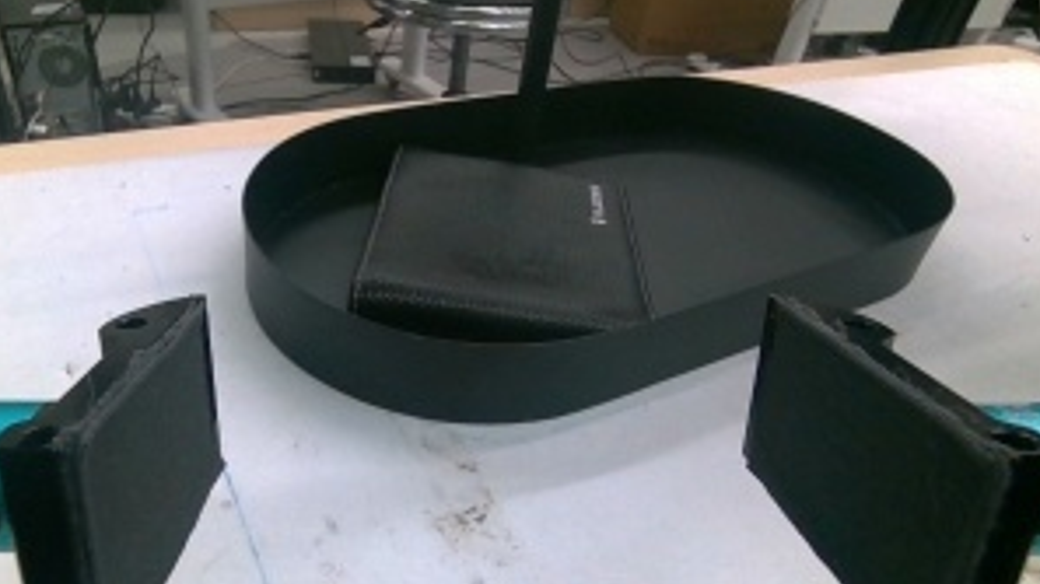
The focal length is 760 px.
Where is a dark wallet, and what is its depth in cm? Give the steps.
Location: (498, 239)
Edges: (374, 230), (640, 271)
Size in pixels = sqrt((640 - 374)^2 + (271 - 230)^2) = 269 px
Physical size: about 9.4 cm
Depth = focal length * physical size / size in pixels = 760 * 9.4 / 269 = 26.6 cm
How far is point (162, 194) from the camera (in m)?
0.312
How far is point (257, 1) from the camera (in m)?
1.643
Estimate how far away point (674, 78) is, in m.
0.373
